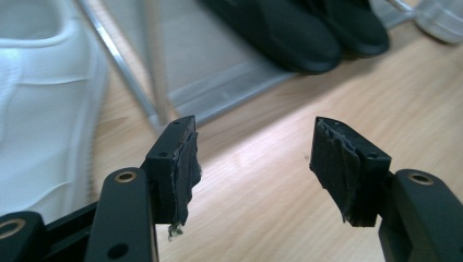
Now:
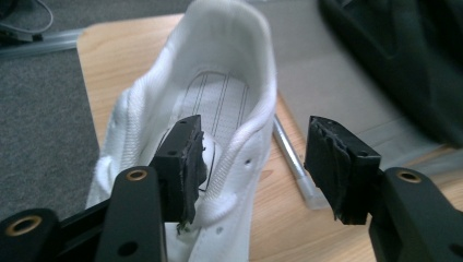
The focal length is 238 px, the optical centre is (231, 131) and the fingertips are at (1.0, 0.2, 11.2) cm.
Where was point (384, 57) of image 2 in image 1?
[230, 4]
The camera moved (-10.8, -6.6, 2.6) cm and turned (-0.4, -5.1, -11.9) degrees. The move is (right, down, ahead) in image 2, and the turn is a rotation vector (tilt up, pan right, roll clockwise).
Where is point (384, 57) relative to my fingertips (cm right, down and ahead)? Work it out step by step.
Same point in image 1: (230, 4)
Lens distortion: small
Corrected for the turn = (230, 4) rotated by (0.4, 5.1, 11.9) degrees = (278, 6)
Parallax in x = 278 - 384 = -106 px
Pixels from centre = 278 - 231 = 47 px
Depth = (focal length · move right - pixels from centre · move ahead) / parallax = (238 · (-10.8) - 47 · 2.6) / (-106) = (-2570.4 - 122.2) / (-106) = -2692.6 / (-106) = 25.4 cm
Right of the camera ≈ 16.6 cm
Down from the camera ≈ -8.0 cm
Offset = (right, down, depth) - fingertips = (16.6, -8.0, 25.4) - (1.0, 0.2, 11.2) = (15.6, -8.2, 14.2) cm
Between the fingers? no
